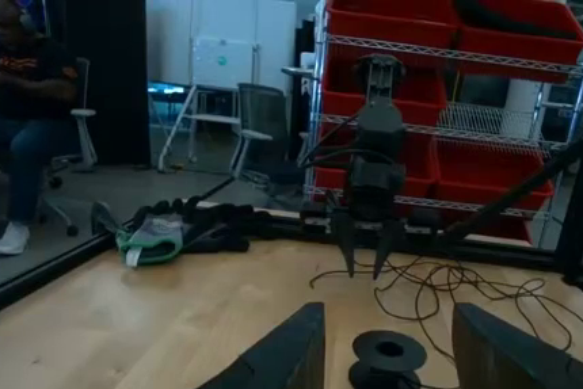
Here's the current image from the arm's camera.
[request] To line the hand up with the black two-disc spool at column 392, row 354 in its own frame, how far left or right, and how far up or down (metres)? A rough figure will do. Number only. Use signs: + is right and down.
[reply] 0.03, 0.17
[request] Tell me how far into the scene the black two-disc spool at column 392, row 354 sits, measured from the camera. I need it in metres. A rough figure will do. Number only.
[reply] 0.40
